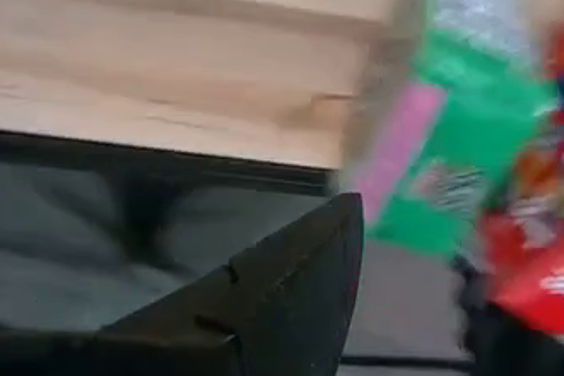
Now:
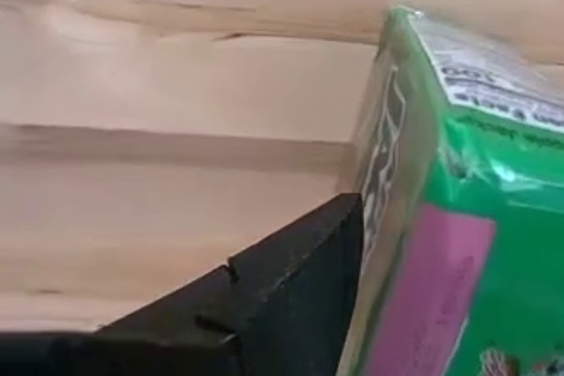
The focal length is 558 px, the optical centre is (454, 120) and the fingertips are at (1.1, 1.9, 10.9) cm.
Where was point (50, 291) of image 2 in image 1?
[164, 102]
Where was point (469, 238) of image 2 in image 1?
[429, 98]
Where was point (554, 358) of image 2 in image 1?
[472, 167]
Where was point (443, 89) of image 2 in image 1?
[432, 9]
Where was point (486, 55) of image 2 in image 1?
out of view
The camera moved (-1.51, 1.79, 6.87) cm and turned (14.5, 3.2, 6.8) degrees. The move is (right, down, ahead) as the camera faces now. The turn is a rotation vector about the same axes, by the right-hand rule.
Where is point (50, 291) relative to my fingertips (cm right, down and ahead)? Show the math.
Match in image 1: (164, 102)
Lens distortion: small
Without the rotation = (164, 102) rotated by (-14.5, -3.2, -6.8) degrees = (121, 286)
Shift in x = 121 - 50 = 71 px
Pixels from centre = 121 - 454 = -333 px
Depth = (focal length * move right - pixels from centre * move ahead) / shift = (558 * (-1.51) - (-333) * 6.87) / 71 = (-842.58 - (-2287.71)) / 71 = 1445.13 / 71 = 20.4 cm
Right of the camera ≈ -15.0 cm
Down from the camera ≈ 6.4 cm
Offset = (right, down, depth) - fingertips = (-15.0, 6.4, 20.4) - (1.1, 1.9, 10.9) = (-16.1, 4.5, 9.5) cm
Between the fingers? no
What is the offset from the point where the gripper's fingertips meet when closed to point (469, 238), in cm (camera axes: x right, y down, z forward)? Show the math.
Match in image 1: (429, 98)
Lens distortion: small
Without the rotation = (429, 98) rotated by (-14.5, -3.2, -6.8) degrees = (403, 246)
Shift in x = 403 - 469 = -66 px
Pixels from centre = 403 - 454 = -51 px
Depth = (focal length * move right - pixels from centre * move ahead) / shift = (558 * (-1.51) - (-51) * 6.87) / (-66) = (-842.58 - (-350.37)) / (-66) = -492.21 / (-66) = 7.5 cm
Right of the camera = (x - centre x) * depth / focal length = (469 - 454) * 7.5 / 558 = 0.2 cm
Down from the camera = (y - centre y) * depth / focal length = (238 - 120) * 7.5 / 558 = 1.6 cm
Offset = (right, down, depth) - fingertips = (0.2, 1.6, 7.5) - (1.1, 1.9, 10.9) = (-0.9, -0.3, -3.4) cm
Between the fingers? maybe
